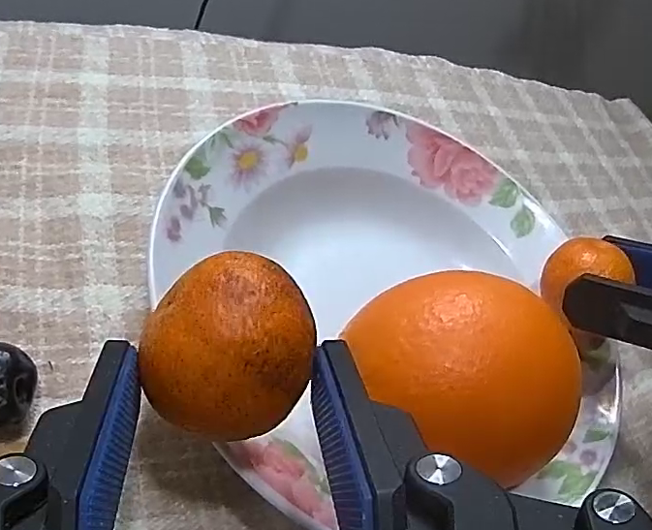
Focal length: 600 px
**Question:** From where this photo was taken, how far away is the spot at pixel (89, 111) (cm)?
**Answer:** 23 cm.

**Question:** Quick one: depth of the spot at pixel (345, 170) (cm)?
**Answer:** 23 cm.

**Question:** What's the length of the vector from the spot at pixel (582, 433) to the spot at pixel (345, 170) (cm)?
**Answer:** 14 cm.

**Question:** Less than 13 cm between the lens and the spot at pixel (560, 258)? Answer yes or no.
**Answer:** No.

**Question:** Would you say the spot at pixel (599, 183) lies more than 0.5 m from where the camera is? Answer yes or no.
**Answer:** No.

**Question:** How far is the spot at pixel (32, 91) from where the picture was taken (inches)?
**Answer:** 9 in.

